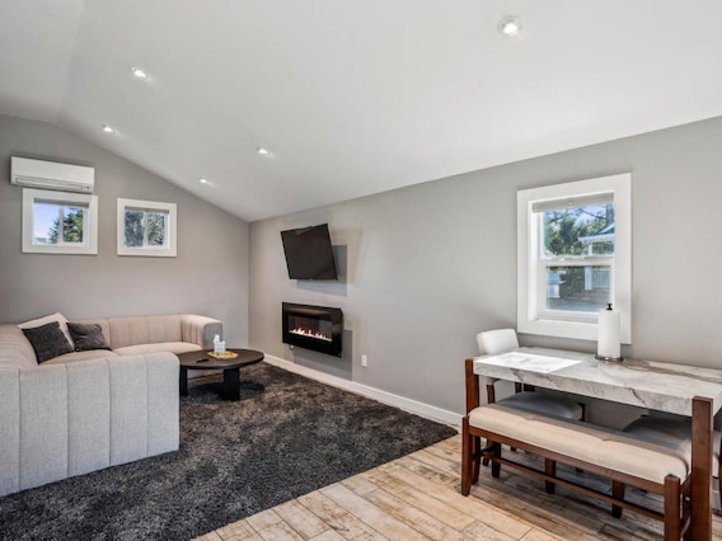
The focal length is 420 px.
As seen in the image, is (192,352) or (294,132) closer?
(294,132)

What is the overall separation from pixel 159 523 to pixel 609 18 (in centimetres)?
324

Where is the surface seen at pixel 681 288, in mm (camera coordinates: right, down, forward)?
(1832, 105, 2372)

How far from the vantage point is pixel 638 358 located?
8.28 feet

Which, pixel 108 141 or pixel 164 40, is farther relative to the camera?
pixel 108 141

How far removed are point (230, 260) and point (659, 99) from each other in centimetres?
553

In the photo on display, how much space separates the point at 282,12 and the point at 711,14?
6.65 ft

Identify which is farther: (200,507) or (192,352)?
(192,352)

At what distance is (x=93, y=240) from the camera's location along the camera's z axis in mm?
5246

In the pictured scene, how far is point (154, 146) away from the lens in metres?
4.78

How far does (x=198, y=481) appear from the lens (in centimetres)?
257

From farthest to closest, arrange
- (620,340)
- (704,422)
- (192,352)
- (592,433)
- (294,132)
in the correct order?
(192,352) > (294,132) > (620,340) > (592,433) > (704,422)

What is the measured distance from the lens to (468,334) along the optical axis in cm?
345

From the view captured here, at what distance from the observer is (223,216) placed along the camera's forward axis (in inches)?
248

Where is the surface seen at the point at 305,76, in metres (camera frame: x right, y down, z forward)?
(-0.37, -1.31, 2.82)

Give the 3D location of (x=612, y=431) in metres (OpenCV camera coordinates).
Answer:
(1.27, 0.81, 2.11)

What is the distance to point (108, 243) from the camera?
211 inches

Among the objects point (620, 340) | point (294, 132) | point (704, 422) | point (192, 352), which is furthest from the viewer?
point (192, 352)

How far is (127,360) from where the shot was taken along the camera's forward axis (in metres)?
2.81

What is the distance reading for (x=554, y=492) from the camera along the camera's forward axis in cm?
244

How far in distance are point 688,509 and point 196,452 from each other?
2.88 metres

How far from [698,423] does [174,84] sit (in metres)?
3.92

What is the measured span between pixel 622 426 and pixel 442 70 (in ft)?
7.97
